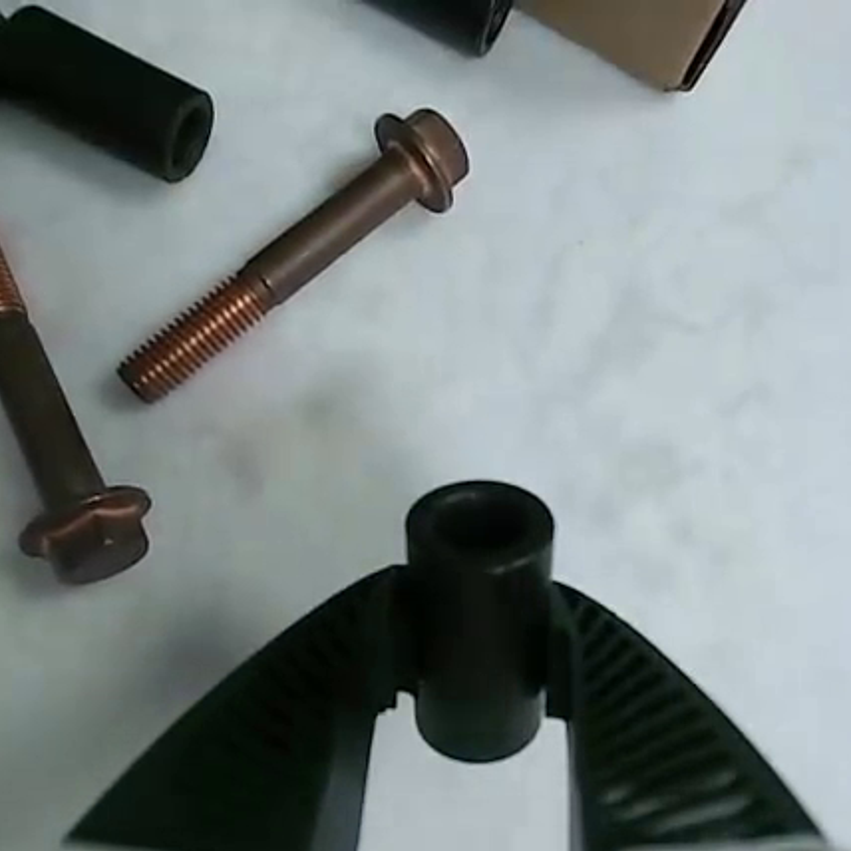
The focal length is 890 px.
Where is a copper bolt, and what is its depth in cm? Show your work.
Location: (420, 168)
Edge pixels: (180, 385), (451, 127)
Span in the image = sqrt((451 - 180)^2 + (385 - 127)^2) = 374 px
True span ≈ 6.9 cm
Distance from the camera = focal length * true span / span in the image = 890 * 6.9 / 374 = 16.4 cm
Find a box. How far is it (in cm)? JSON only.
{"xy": [663, 40], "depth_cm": 18.3}
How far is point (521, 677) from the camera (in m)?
0.127
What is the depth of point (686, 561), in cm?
17.3
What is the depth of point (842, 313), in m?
0.191
